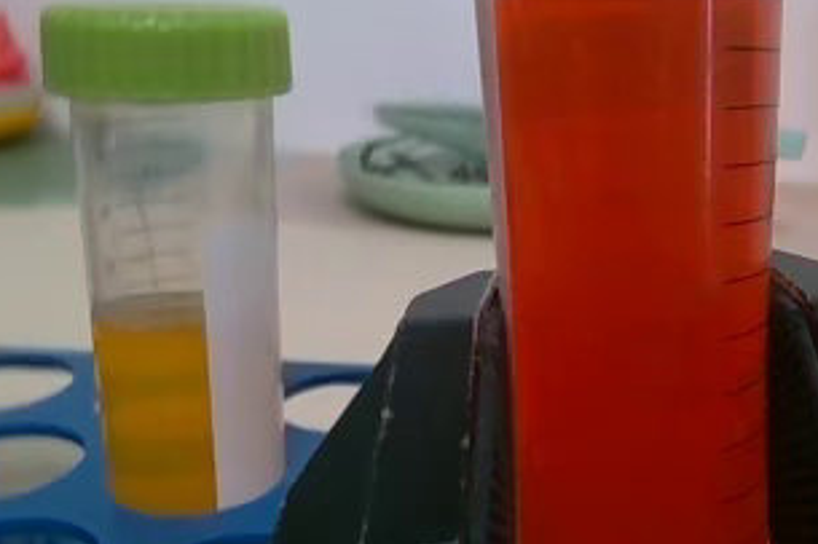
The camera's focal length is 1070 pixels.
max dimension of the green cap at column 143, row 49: 3.4 cm
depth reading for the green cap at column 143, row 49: 14.2 cm
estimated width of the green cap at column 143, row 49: 1.3 cm
